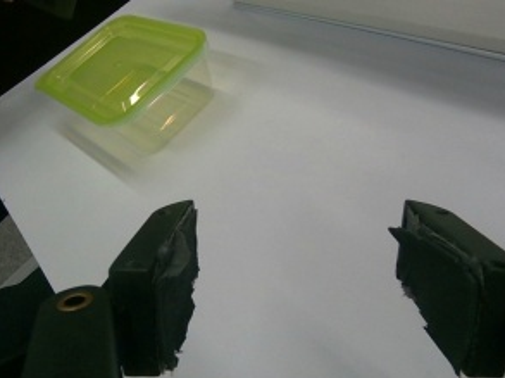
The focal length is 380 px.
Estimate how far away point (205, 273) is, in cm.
22.7
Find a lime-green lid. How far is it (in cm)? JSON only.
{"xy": [126, 64], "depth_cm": 31.1}
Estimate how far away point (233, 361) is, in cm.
19.1
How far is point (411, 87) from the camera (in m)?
0.259
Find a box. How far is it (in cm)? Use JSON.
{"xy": [138, 97], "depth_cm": 27.7}
